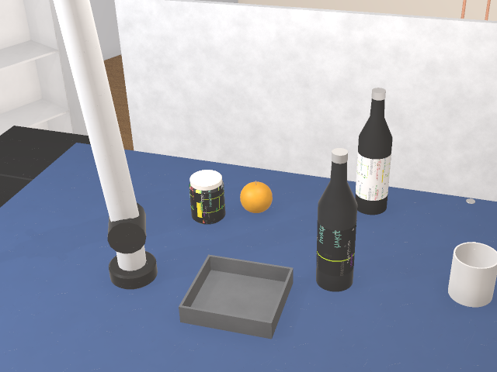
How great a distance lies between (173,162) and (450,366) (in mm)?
953

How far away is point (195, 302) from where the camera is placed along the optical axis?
1391 millimetres

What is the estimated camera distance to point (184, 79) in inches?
86.26

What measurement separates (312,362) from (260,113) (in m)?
1.067

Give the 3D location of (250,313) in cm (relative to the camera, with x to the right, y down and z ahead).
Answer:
(0.4, 24.8, 135.9)

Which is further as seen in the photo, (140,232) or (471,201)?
(471,201)

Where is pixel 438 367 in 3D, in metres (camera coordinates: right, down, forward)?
(0.333, 0.320, 1.227)

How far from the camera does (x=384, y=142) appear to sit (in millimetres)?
1554

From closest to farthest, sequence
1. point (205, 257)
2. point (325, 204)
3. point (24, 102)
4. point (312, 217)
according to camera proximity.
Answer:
1. point (325, 204)
2. point (205, 257)
3. point (312, 217)
4. point (24, 102)

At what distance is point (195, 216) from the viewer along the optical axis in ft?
5.348

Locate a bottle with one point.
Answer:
(336,229)

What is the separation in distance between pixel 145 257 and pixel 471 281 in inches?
25.68

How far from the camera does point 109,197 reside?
4.410 feet

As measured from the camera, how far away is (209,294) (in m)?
1.413

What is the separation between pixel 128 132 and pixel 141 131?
1265mm

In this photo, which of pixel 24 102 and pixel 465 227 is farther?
pixel 24 102

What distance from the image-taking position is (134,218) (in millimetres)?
1378

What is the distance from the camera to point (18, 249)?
1569 mm
